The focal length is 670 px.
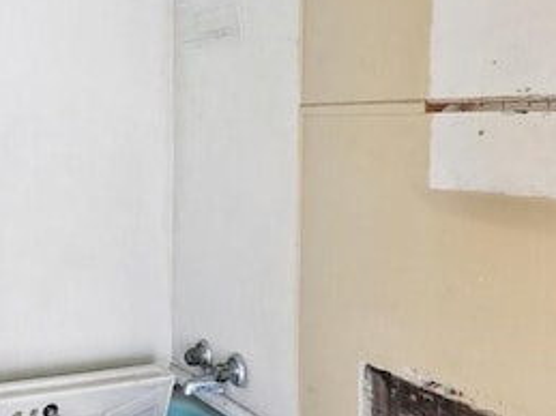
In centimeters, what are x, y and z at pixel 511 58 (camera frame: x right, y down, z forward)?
(40, -26, 118)

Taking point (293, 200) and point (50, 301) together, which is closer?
point (293, 200)

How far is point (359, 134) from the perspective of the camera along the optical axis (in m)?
1.49

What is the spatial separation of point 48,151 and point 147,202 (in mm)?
362

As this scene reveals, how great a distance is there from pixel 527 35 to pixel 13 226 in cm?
147

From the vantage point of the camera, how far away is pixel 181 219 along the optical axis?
2156mm

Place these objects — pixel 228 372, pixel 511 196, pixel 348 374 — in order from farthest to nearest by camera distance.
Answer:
pixel 228 372
pixel 348 374
pixel 511 196

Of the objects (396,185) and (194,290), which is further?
(194,290)

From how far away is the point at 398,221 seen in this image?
55.6 inches

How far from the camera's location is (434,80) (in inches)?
51.8

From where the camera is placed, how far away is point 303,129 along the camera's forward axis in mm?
1642

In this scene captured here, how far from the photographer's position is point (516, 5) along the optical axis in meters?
1.16

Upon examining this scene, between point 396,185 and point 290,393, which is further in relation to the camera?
point 290,393

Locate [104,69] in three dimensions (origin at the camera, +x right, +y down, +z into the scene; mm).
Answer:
(-551, -437, 2038)

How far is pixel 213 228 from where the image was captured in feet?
6.56

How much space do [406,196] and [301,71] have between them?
438 millimetres

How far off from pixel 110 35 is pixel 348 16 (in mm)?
887

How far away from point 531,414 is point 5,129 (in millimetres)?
1505

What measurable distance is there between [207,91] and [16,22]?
60 cm

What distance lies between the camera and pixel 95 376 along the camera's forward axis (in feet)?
6.55

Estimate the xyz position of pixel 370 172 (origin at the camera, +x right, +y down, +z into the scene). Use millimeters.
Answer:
(194, -81, 1467)

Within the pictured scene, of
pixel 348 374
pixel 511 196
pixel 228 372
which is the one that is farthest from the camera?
pixel 228 372

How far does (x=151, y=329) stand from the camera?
7.25ft
